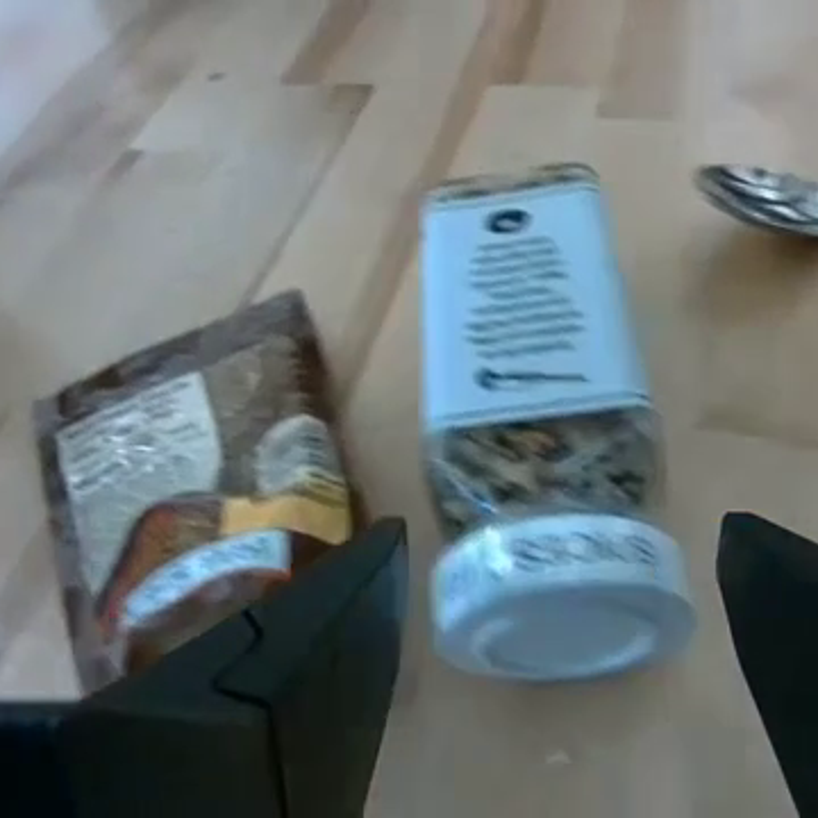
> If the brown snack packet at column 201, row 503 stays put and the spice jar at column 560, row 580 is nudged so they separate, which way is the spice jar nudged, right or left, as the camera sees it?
right
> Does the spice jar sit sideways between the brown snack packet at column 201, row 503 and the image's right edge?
yes
